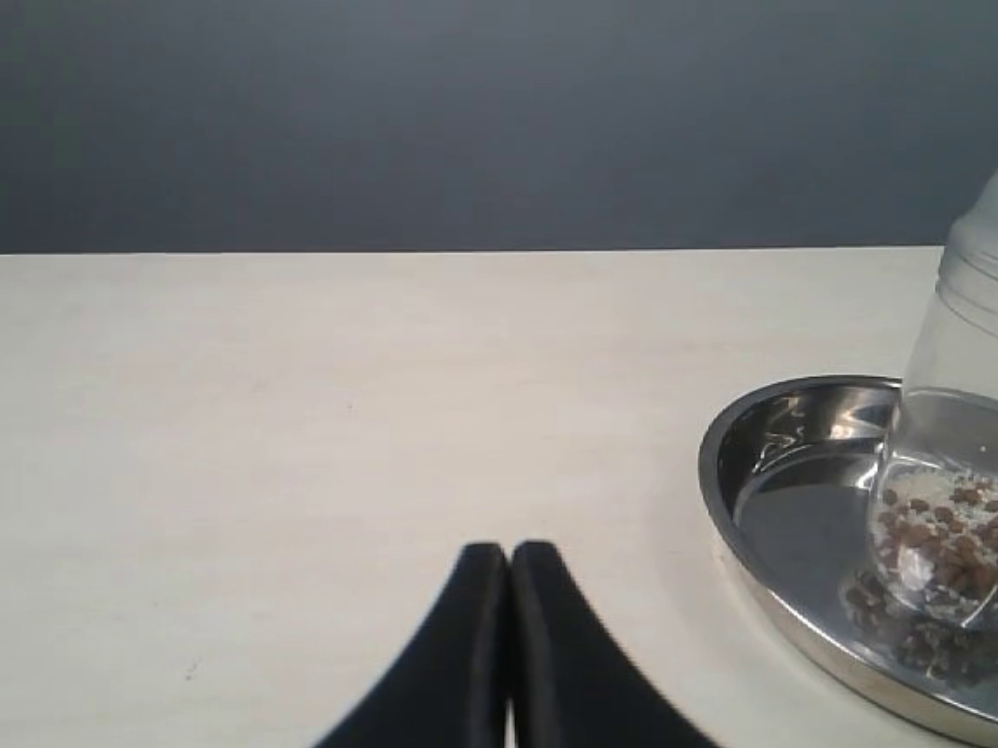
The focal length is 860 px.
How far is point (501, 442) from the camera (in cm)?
48.0
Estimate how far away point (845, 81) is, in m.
1.00
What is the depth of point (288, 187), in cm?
95.7
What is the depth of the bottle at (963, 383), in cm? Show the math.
True size ≈ 17.1 cm
Endpoints: (963, 218), (963, 626)
Size in the image = 626 - 218 = 408 px
Distance from the camera = focal length * true size / size in the image = 860 * 17.1 / 408 = 36.0 cm
